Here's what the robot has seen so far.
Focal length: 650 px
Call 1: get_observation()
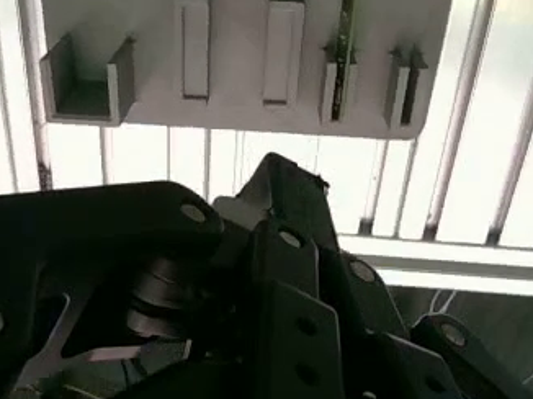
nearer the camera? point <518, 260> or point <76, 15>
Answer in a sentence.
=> Of the two, point <518, 260> and point <76, 15>, the one nearest the camera is point <76, 15>.
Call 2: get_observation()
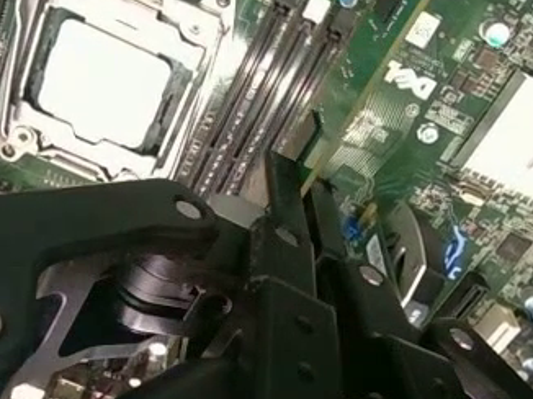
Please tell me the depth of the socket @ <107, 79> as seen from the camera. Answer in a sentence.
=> The distance from the camera to the socket @ <107, 79> comes out to 24.4 cm.
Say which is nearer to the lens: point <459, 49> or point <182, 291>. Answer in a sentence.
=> Between point <459, 49> and point <182, 291>, the one closer to the camera is point <182, 291>.
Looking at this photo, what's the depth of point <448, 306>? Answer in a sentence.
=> Along the camera's viewing axis, point <448, 306> is 29.3 cm out.
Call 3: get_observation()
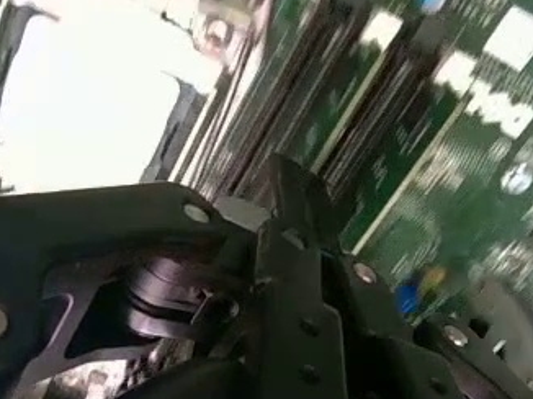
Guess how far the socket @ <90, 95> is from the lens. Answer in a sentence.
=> The range from the camera to the socket @ <90, 95> is 17.6 cm.
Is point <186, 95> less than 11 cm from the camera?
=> No.
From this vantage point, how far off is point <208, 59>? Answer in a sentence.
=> The distance from the camera to point <208, 59> comes out to 17.3 cm.
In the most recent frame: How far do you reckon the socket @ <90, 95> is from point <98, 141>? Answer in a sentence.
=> The estimated distance from point <98, 141> to the socket @ <90, 95> is 1.4 cm.
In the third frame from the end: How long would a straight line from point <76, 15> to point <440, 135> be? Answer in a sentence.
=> The 3D distance between point <76, 15> and point <440, 135> comes to 21.1 cm.
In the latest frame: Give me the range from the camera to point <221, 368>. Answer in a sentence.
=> Measured from the camera, point <221, 368> is 8.9 cm away.
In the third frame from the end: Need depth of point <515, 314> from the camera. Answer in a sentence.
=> Relative to the camera, point <515, 314> sits at a depth of 150.7 cm.
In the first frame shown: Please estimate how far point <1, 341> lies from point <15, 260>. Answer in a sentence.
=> Point <15, 260> lies at a distance from point <1, 341> of about 1.5 cm.
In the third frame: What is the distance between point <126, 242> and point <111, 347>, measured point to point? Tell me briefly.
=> Straight-line distance, point <126, 242> to point <111, 347>: 1.8 cm.
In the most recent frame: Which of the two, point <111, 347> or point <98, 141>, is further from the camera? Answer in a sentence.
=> Of point <111, 347> and point <98, 141>, the one with the larger depth is point <98, 141>.
